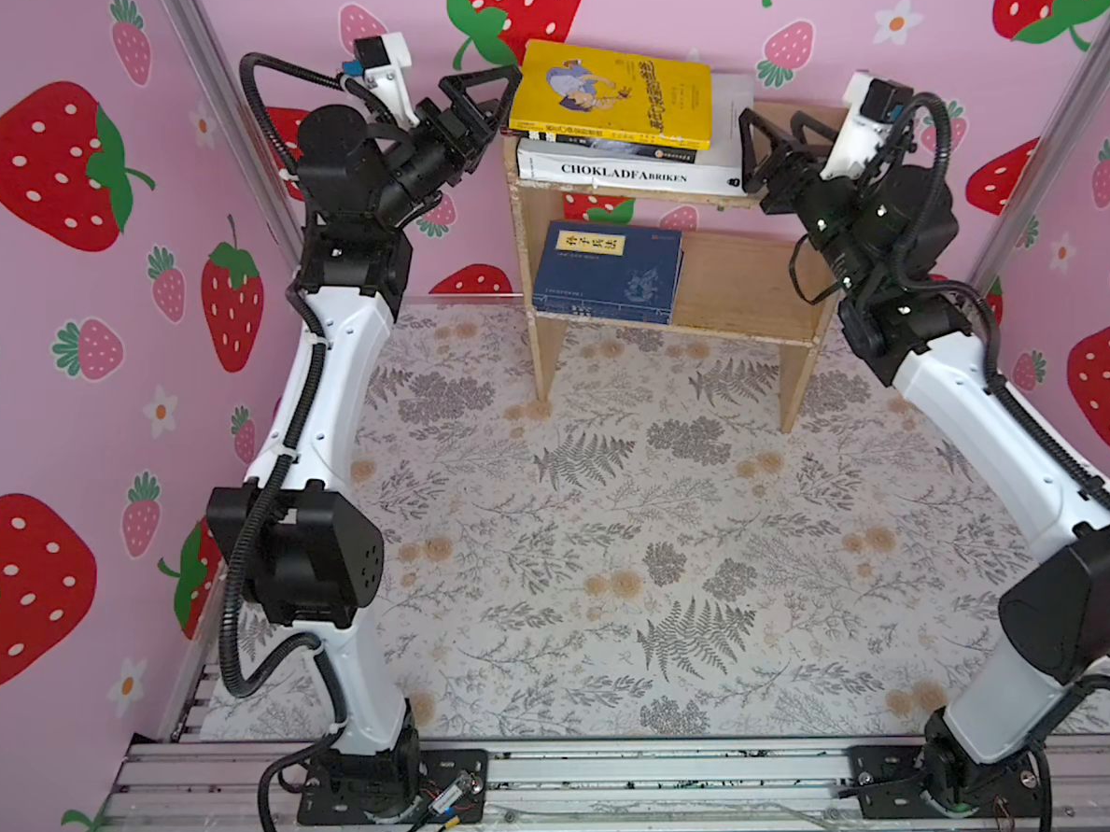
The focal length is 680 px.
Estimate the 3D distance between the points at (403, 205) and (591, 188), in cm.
21.6
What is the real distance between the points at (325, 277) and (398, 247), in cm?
6.7
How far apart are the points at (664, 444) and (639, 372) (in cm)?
14.7
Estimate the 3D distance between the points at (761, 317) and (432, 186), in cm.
48.0
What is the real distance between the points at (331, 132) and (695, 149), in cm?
35.5
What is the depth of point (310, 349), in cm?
54.5
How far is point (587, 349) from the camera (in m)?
1.18
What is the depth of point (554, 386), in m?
1.12
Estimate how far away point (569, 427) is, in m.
1.07
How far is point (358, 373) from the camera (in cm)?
56.1
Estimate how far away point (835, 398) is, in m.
1.11
